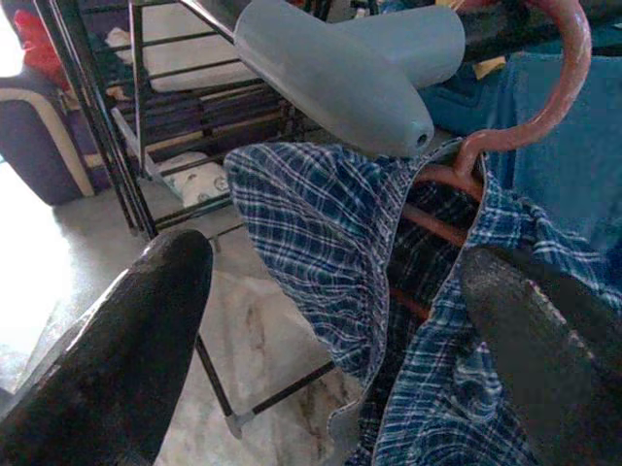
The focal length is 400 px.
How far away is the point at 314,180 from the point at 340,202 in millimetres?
20

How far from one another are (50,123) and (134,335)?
150.7 cm

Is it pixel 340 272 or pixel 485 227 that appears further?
pixel 340 272

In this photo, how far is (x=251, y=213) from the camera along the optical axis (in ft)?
0.978

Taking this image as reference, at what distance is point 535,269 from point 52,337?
1.196 metres

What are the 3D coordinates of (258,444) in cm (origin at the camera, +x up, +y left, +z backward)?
(-42.3, 11.7, -79.0)

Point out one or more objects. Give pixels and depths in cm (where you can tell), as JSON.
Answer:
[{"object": "pink hanger", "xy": [547, 110]}, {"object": "grey corner joint", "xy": [339, 73], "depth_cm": 9.6}]

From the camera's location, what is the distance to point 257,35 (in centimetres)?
11.4

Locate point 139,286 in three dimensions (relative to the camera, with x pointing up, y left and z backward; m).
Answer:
(-0.009, 0.031, -0.070)

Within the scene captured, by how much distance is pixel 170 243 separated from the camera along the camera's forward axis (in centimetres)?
8.4

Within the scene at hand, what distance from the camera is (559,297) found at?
0.228ft

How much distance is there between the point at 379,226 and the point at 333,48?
12.8 cm

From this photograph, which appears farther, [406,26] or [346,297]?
[346,297]

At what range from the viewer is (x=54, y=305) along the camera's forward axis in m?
1.086

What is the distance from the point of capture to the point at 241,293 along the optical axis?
110.3 centimetres

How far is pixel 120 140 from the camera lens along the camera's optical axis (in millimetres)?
635

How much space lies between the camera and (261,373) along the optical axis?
3.002ft

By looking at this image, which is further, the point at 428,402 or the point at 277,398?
the point at 277,398
